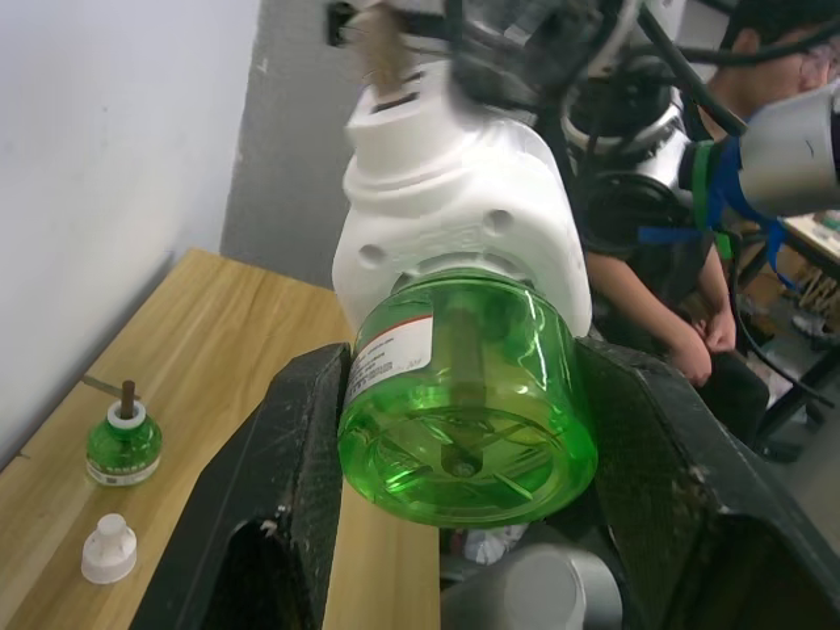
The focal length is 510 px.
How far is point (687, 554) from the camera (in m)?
0.061
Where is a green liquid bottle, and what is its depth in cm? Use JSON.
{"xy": [461, 399], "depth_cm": 7.6}
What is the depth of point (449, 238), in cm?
10.2
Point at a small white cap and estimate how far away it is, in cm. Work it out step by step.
Location: (108, 549)
Endpoints: (109, 513), (109, 583)
Size in the image = 583 - 513 = 70 px
Physical size ~ 4.0 cm
Depth = focal length * physical size / size in the image = 510 * 4.0 / 70 = 29.1 cm
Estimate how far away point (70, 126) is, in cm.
29.9
